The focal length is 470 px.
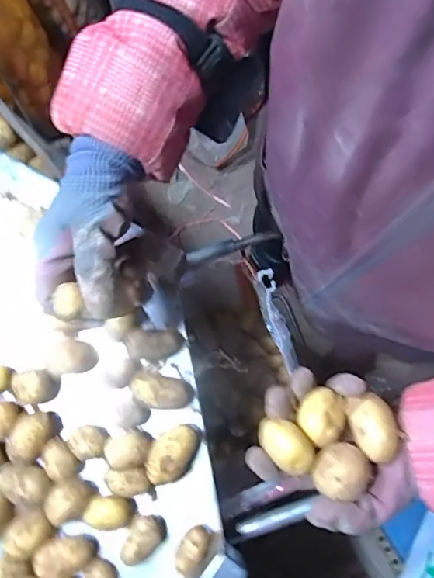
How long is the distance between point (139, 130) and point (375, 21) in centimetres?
19.0

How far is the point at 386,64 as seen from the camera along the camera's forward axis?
0.589 ft

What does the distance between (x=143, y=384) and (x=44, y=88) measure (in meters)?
0.906

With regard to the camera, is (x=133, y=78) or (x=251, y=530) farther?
(x=251, y=530)

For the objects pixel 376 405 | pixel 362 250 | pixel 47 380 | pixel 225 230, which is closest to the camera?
pixel 362 250

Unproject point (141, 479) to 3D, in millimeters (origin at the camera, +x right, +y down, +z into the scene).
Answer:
(-66, 168, 423)

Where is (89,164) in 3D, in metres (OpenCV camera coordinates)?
(-0.088, -0.086, 0.326)

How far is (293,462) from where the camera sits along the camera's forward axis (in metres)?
0.354

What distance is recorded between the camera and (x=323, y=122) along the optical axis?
0.762 feet

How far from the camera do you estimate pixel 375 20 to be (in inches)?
6.74

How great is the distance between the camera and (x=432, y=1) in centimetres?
15.3

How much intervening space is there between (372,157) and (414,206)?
30mm

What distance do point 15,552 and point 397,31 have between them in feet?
1.518

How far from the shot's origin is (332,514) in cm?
33.2

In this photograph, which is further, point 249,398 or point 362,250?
point 249,398

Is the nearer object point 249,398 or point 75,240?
point 75,240

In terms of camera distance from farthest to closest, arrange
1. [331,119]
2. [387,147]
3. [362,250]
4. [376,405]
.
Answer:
[376,405], [362,250], [331,119], [387,147]

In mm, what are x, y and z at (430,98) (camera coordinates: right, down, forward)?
(80, -71, 173)

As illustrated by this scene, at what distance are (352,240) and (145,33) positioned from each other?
196mm

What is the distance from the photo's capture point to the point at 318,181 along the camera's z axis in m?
0.272

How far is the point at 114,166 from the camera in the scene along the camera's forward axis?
330mm

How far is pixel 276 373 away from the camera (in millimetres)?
780

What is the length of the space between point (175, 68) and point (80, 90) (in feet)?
0.218
